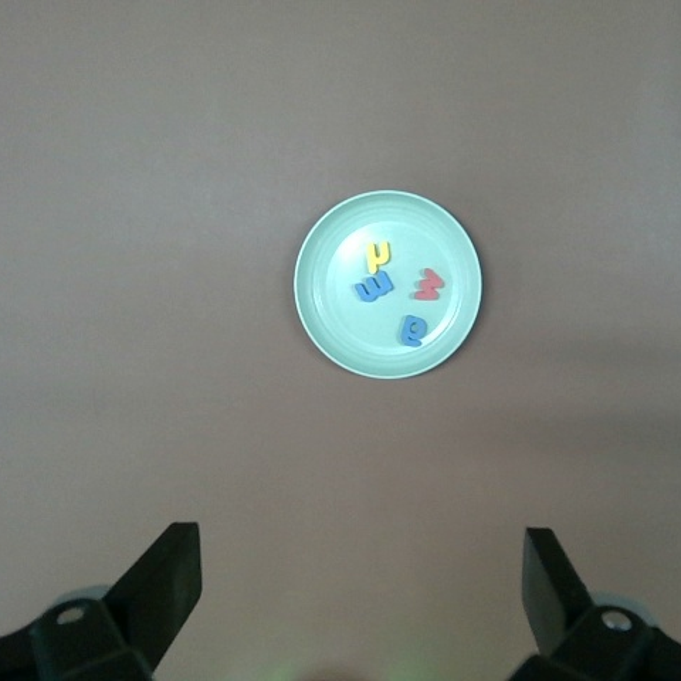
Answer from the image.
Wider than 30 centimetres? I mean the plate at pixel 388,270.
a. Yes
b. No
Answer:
b
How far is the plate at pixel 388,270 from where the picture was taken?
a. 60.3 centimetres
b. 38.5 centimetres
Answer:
a
